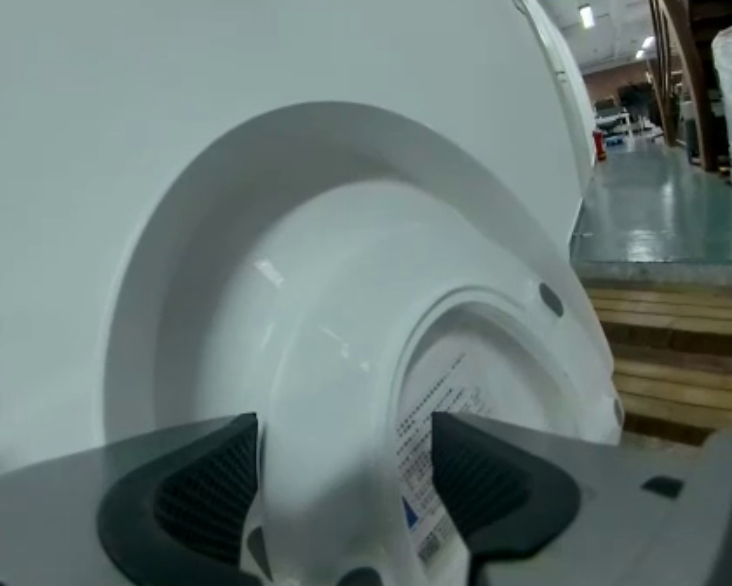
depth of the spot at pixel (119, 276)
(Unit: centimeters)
5.6 centimeters.
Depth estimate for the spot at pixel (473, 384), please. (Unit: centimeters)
20.6 centimeters.
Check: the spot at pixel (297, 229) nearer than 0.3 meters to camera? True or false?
True.
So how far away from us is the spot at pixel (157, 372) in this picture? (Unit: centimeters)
7.6 centimeters.
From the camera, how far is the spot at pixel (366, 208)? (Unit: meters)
0.172 meters.
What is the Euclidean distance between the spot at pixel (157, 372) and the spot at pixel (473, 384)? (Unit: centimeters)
21.3 centimeters.
